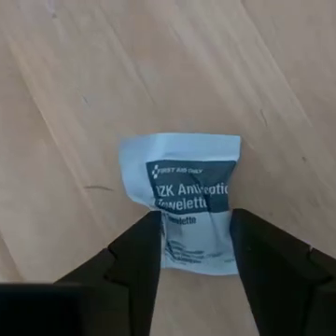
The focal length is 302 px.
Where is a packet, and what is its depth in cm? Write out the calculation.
Location: (190, 203)
Endpoints: (177, 268), (180, 133)
Apparent size = √((180 - 177)² + (268 - 133)²) = 135 px
Actual size ≈ 4.9 cm
Distance from the camera = focal length · actual size / apparent size = 302 · 4.9 / 135 = 11.0 cm
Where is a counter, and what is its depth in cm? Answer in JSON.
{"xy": [7, 111], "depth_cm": 13.2}
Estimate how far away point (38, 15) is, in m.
0.127
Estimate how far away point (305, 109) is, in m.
0.100
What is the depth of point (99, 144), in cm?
12.0
